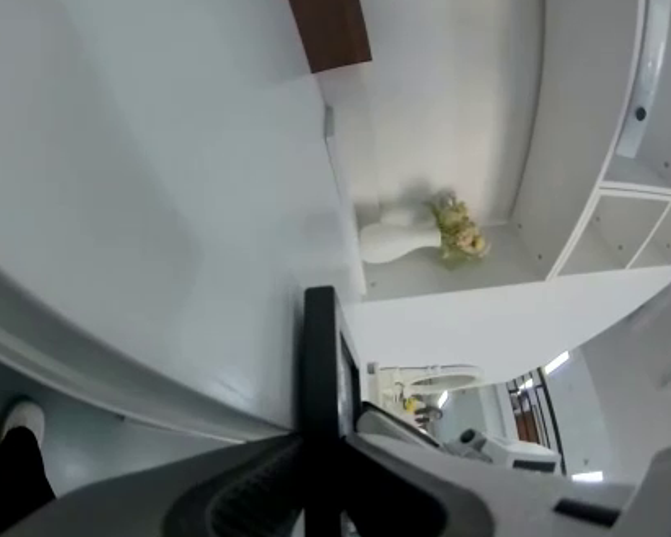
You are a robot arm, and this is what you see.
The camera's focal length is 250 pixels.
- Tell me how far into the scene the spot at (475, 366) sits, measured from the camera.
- I'd estimate 1.64 m.
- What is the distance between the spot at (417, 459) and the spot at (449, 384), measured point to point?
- I'd say 2.28 m.
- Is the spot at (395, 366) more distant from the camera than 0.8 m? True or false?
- True
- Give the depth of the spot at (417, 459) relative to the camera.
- It's about 0.07 m away.
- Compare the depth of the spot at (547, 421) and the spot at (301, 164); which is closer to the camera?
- Going with the spot at (301, 164).
